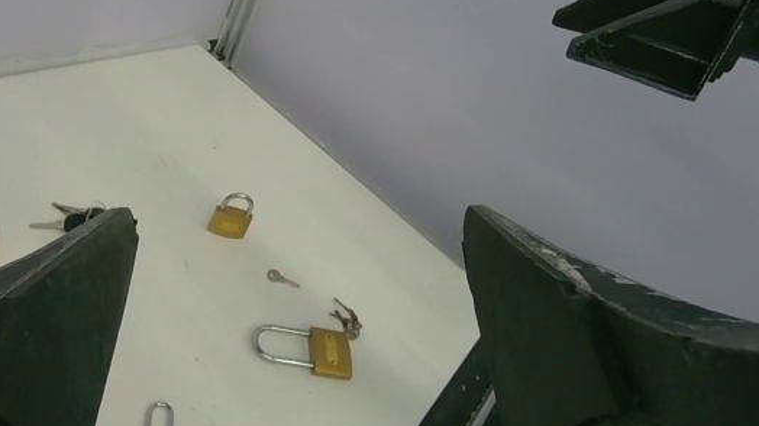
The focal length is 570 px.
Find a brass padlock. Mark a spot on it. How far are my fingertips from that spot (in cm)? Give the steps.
Where the fingertips would meet: pixel (297, 215), depth ~ 14.9 cm
Brass padlock: pixel (330, 354), depth ~ 63.0 cm
Ahead = object depth - fingertip depth = 63.0 - 14.9 = 48.1 cm
Right of the fingertips ~ 3.0 cm
Down from the fingertips ~ 21.7 cm
Total distance = sqrt(ahead**2 + right**2 + down**2) = sqrt(48.1**2 + 3.0**2 + 21.7**2) = 52.9 cm
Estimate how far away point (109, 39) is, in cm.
90.4
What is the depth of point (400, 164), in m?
0.969
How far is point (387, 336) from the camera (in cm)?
70.1
